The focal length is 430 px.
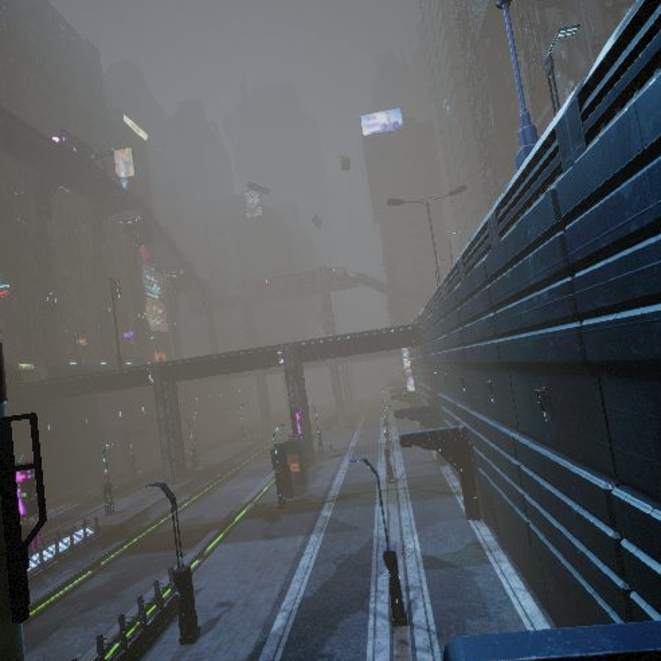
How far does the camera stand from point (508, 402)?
1474 cm

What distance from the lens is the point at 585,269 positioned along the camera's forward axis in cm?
819

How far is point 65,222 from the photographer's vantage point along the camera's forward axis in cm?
6976

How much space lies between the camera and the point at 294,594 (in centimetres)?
1735

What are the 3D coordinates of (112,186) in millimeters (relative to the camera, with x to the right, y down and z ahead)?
(-30404, -20039, 61246)

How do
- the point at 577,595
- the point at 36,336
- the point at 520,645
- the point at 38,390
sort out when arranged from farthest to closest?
the point at 36,336
the point at 38,390
the point at 577,595
the point at 520,645

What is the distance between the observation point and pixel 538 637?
554 centimetres

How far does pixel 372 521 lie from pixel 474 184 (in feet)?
200

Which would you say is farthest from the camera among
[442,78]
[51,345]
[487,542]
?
[442,78]

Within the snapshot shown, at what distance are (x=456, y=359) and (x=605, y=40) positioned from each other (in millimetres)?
28095

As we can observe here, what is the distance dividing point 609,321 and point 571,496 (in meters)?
4.87

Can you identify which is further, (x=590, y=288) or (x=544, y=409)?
(x=544, y=409)

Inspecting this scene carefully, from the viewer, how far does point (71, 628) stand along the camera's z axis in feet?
63.9

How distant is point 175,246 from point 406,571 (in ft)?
233

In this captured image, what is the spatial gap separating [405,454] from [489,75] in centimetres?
4353

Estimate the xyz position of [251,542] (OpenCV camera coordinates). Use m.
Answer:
(-4.40, 11.94, 23.88)

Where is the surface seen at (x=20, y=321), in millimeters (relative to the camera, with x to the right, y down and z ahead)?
(-39861, -1015, 56179)

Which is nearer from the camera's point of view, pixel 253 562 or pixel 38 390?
pixel 253 562

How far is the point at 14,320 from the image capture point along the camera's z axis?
56326mm

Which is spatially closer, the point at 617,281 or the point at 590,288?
the point at 617,281

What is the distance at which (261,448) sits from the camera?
6034 centimetres

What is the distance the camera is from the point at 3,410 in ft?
25.2

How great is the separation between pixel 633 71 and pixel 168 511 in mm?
37712
